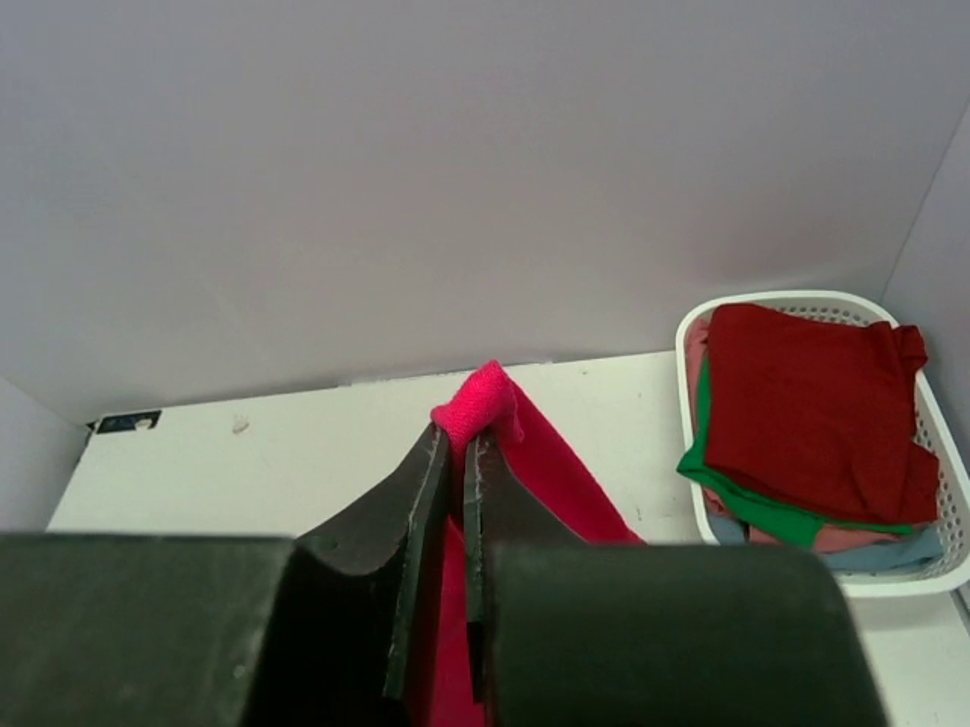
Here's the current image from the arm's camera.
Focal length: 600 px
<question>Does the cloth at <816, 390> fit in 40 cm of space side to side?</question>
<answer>Yes.</answer>
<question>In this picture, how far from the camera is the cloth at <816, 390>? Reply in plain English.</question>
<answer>The scene depth at the cloth at <816, 390> is 62.0 cm.</answer>
